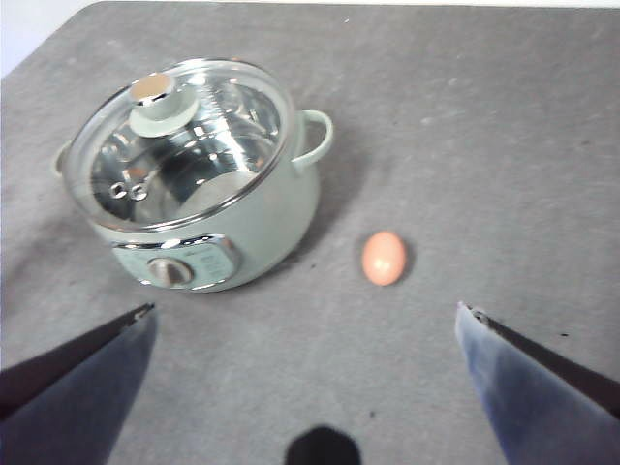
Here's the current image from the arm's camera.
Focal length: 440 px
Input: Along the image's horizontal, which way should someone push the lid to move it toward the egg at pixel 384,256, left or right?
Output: right
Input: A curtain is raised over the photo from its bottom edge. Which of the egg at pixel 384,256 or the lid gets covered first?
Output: the egg
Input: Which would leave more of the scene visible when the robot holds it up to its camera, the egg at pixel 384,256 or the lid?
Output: the egg
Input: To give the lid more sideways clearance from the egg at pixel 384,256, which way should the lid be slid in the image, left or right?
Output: left
